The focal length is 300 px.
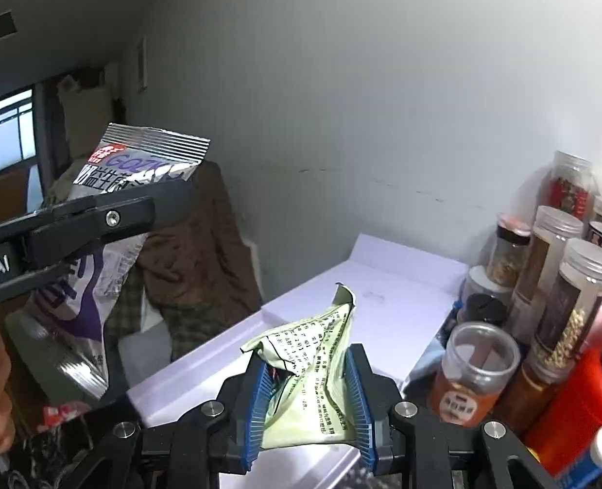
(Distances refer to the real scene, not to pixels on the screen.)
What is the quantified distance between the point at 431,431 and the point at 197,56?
49.74 inches

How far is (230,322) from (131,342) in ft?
1.004

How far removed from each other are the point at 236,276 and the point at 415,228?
1.930 feet

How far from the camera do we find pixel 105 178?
0.341 ft

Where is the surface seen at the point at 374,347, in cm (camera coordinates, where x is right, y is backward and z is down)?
(8.7, -33.3, 12.2)

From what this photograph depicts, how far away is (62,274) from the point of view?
0.087 meters

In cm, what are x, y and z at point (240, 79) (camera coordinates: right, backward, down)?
(-18.0, -78.2, -49.2)

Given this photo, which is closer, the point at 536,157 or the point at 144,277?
the point at 536,157

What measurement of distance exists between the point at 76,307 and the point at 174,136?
0.275 ft

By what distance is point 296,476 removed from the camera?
0.768 feet

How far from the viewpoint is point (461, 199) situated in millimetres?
430

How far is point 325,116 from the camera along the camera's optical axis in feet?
1.959

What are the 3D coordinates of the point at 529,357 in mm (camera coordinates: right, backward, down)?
(243, -232, 113)

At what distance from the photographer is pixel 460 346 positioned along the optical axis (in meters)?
0.297

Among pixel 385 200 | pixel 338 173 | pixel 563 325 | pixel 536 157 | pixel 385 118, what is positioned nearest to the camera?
pixel 563 325

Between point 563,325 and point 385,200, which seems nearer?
point 563,325

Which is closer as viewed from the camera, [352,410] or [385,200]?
[352,410]

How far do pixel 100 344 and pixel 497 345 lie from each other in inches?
14.26

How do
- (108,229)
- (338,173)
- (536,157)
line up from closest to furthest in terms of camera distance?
(108,229) < (536,157) < (338,173)

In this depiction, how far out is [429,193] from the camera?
474 millimetres

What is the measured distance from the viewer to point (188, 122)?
1.142m

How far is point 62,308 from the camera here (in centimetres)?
8.7

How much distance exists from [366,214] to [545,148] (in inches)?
14.61
